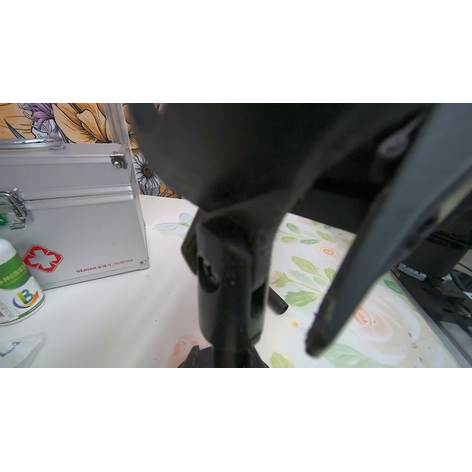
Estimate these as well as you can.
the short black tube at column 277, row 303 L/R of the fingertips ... right
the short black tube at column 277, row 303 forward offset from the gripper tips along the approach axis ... 12 cm
